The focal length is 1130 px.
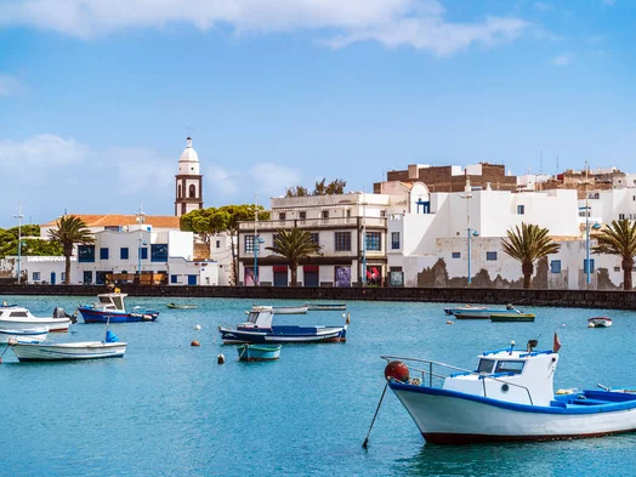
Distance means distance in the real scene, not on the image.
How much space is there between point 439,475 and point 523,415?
313 cm

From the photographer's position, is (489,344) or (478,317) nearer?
(489,344)

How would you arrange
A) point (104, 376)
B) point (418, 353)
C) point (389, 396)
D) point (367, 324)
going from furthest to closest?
point (367, 324), point (418, 353), point (104, 376), point (389, 396)

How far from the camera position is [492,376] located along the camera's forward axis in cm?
2946

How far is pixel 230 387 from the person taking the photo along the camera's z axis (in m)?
42.7

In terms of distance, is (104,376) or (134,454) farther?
(104,376)

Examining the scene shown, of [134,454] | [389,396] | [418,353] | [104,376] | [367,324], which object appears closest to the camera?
[134,454]

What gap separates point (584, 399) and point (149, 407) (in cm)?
1487

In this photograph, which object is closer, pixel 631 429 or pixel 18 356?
pixel 631 429

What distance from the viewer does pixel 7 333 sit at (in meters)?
59.7

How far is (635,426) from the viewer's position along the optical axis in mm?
31172

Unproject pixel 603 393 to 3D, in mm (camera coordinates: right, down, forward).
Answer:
(8138, 4424, 32171)

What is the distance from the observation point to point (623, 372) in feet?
151

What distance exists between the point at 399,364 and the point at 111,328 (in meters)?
48.5

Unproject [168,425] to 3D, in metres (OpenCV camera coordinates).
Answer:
(-4.61, 5.75, 34.74)

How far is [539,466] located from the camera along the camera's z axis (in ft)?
92.2

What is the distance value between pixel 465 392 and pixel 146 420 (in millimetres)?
11575

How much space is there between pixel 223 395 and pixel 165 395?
2134 millimetres

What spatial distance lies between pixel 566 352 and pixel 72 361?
75.8 ft

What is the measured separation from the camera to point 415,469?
28.0m

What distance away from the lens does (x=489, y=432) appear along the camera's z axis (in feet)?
95.4

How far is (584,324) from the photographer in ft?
233

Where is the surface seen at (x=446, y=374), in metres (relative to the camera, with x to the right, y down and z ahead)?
(5.09, 5.41, 44.91)
